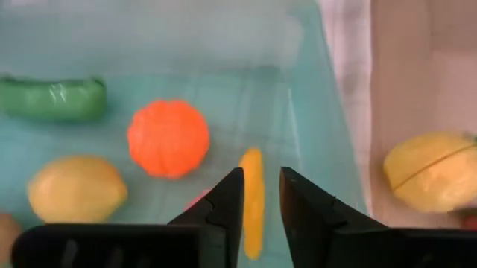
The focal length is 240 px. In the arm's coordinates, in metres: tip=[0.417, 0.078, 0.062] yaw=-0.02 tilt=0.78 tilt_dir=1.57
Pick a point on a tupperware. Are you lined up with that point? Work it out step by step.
Tupperware: at (313, 97)
Going straight down, the gripper lands at: (259, 195)
Offset right in the picture ≈ 0.046 m
Offset up in the picture ≈ 0.081 m
Picture right, in the arm's axes = (cos(yaw), sin(yaw)) = (cos(-0.02), sin(-0.02)) = (1.000, -0.020)
Picture up, in the arm's axes = (-sin(yaw), cos(yaw)) = (0.020, 1.000)
Move = offset right × picture right + offset up × picture up = 0.046 × (1.000, -0.020) + 0.081 × (0.020, 1.000) = (0.048, 0.080) m
New position = tip + move = (0.417, 0.078) + (0.048, 0.080) = (0.465, 0.158) m
Length of the move = √(0.048² + 0.080²) = 0.093 m
Lined up (within 0.02 m)? 0.093 ≥ 0.02, so no
